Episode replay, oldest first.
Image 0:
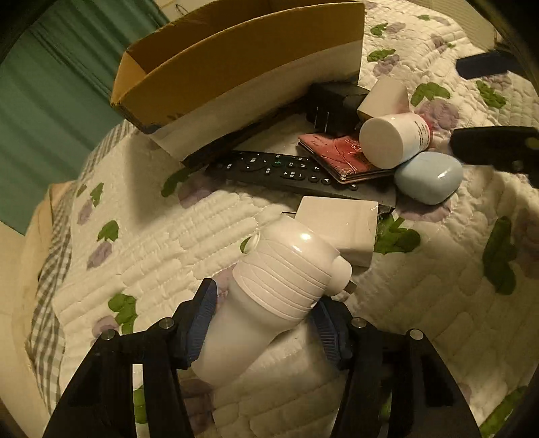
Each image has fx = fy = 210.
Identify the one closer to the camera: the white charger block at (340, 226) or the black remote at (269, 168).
the white charger block
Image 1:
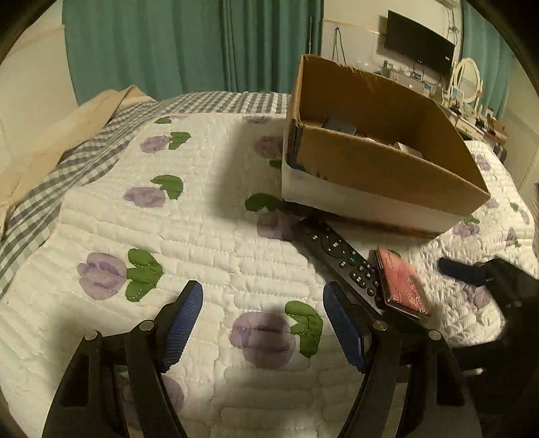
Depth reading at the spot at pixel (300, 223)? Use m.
0.185 meters
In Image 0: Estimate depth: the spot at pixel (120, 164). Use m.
0.236 meters
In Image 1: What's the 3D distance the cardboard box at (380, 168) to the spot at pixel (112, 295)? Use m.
0.217 meters
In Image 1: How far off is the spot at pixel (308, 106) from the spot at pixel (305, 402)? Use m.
0.340 meters
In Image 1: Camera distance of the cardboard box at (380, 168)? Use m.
0.124 meters
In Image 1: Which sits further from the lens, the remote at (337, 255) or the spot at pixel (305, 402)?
the remote at (337, 255)
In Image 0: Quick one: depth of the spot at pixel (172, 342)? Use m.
0.069 meters
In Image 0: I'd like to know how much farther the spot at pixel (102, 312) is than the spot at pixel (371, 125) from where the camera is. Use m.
0.026 meters
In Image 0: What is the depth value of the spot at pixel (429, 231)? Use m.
0.098 meters
